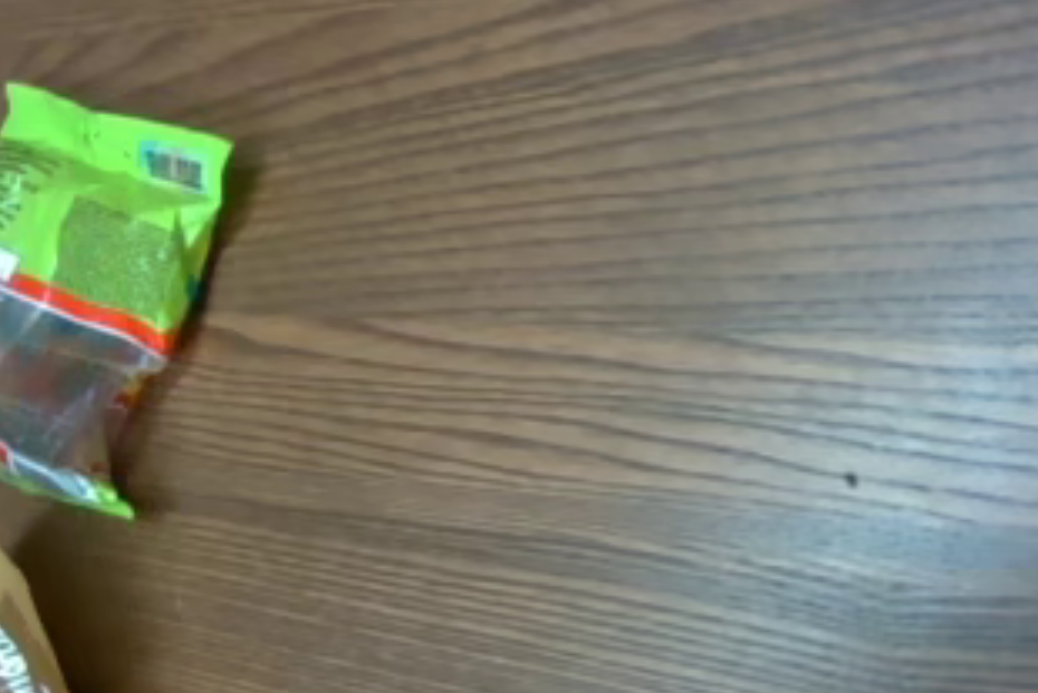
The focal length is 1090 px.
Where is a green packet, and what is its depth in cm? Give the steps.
Location: (45, 329)
Endpoints: (2, 475), (107, 115)
Size in pixels = sqrt((107 - 2)**2 + (475 - 115)**2) = 375 px
Actual size ~ 15.4 cm
Depth = focal length * actual size / size in pixels = 1090 * 15.4 / 375 = 44.8 cm
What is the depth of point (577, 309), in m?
0.38
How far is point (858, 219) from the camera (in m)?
0.34
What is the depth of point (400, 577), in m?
0.40
